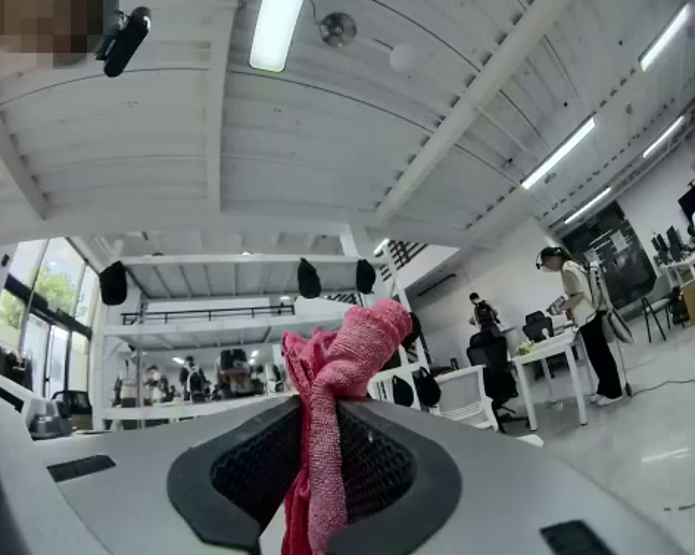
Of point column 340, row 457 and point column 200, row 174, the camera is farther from point column 200, row 174.
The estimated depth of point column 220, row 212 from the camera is 1.93 m.
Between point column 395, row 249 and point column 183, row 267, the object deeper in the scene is point column 395, row 249.
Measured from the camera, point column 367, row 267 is 1.57 m away.
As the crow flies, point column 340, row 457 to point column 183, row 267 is 1.51 m.
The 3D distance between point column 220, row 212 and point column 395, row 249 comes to 4.53 m.
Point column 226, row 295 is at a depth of 1.68 m.
